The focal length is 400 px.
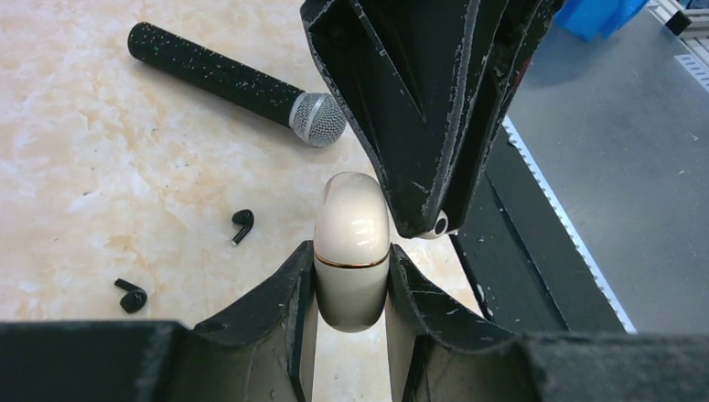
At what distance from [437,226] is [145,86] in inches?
14.77

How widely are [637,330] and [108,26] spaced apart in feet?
2.013

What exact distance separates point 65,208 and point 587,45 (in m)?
0.668

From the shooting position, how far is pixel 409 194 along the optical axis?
0.129 m

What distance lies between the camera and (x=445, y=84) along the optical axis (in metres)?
0.113

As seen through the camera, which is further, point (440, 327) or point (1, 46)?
point (1, 46)

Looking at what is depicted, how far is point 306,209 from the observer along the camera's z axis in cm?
35.7

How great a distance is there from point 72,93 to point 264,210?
8.88 inches

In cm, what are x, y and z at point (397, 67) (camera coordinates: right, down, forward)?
(1.3, -4.1, 12.2)

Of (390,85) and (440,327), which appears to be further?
(390,85)

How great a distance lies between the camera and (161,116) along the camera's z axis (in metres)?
0.382

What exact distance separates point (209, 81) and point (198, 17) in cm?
13.8

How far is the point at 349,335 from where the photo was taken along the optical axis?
307mm

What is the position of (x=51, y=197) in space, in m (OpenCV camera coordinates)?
(-0.250, -0.003, 0.321)

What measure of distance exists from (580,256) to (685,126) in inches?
11.56

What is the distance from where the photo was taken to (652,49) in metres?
0.596

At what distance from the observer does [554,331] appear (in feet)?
1.106

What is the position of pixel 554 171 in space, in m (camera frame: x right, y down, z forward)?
(0.218, -0.032, 0.431)

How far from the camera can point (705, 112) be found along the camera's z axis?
1.756 feet

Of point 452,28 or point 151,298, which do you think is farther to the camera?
point 151,298

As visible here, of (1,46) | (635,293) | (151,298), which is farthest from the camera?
(1,46)

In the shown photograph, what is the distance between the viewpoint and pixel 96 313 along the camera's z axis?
282 mm

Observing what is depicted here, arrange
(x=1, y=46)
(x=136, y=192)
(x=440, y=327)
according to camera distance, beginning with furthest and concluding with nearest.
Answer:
(x=1, y=46) → (x=136, y=192) → (x=440, y=327)
